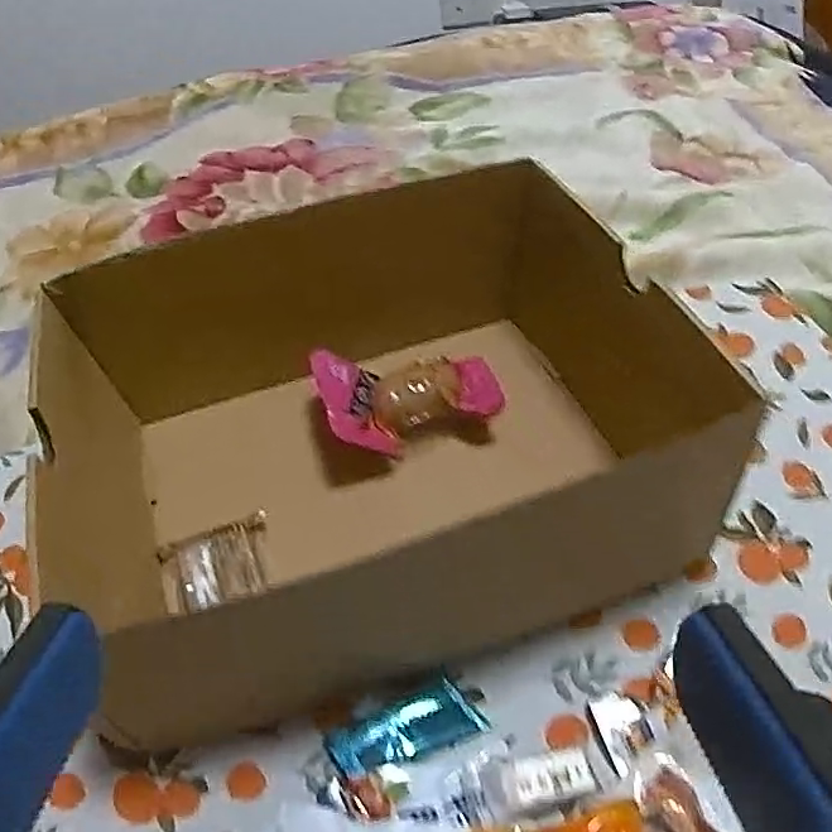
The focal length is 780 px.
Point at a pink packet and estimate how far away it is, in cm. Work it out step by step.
Pixel: (368, 408)
Edge pixels: (321, 401), (499, 410)
Size in pixels = sqrt((499 - 321)^2 + (410 - 401)^2) = 178 px
True size ≈ 10.3 cm
Depth = focal length * true size / size in pixels = 780 * 10.3 / 178 = 45.1 cm
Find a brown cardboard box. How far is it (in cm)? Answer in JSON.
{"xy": [178, 413], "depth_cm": 50.0}
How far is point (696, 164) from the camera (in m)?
0.748
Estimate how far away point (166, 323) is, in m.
0.454
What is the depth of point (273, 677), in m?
0.311
